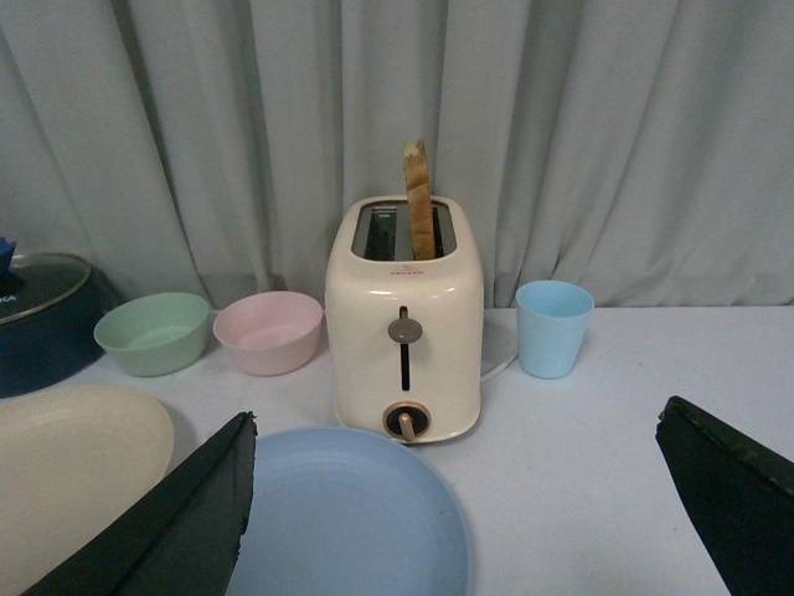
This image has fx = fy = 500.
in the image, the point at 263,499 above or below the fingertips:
below
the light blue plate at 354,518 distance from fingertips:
30 centimetres
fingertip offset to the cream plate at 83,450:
28 centimetres to the left, then 26 centimetres down, then 23 centimetres forward
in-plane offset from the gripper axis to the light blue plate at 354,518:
4 centimetres to the left, then 25 centimetres down
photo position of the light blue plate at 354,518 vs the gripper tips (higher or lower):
lower
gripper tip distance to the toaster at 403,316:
26 centimetres
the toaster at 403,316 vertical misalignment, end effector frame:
12 centimetres down
